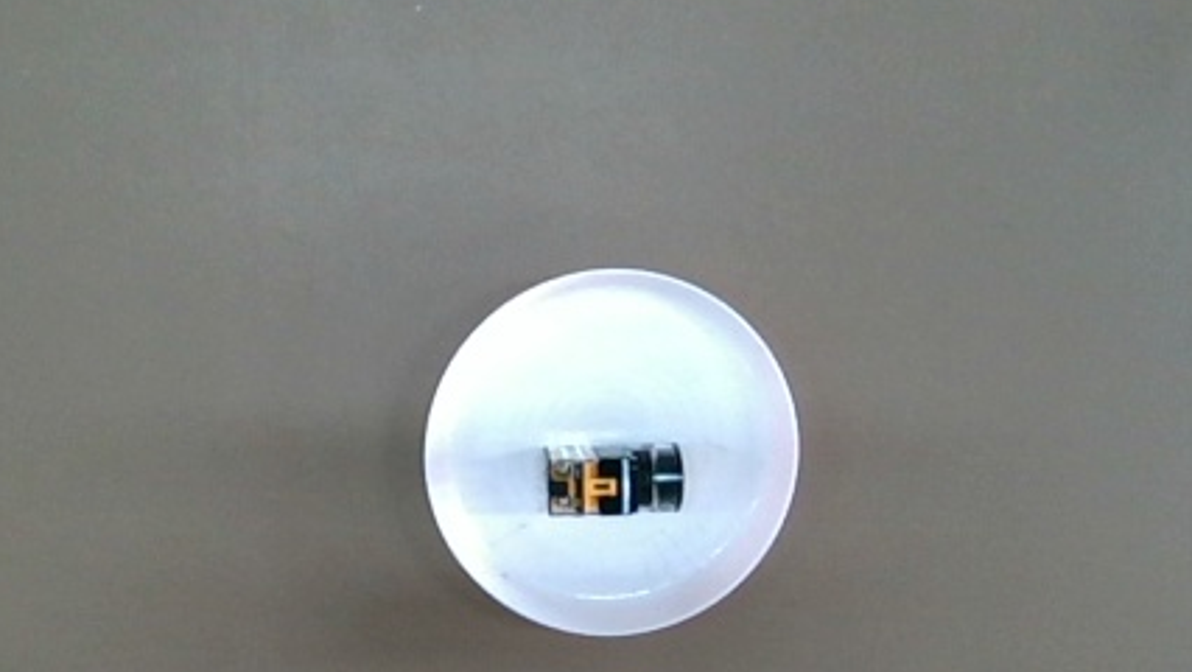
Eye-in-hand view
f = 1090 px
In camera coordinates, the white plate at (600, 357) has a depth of 54.4 cm.
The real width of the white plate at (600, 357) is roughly 18.4 cm.
